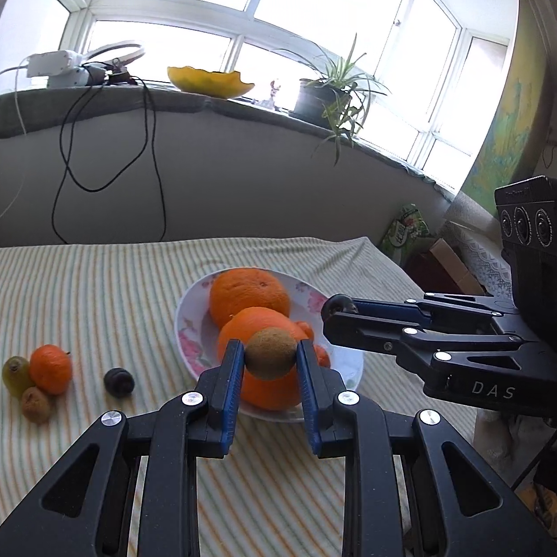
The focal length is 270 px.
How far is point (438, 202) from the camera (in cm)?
93.7
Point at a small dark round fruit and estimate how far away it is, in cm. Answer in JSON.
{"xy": [118, 381], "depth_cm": 16.2}
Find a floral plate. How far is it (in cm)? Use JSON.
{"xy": [196, 331], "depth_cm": 22.0}
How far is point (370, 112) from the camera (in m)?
1.38
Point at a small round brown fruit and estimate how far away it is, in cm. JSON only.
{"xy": [269, 353], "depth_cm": 11.5}
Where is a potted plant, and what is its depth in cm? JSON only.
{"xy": [335, 101], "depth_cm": 47.3}
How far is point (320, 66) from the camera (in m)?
1.05
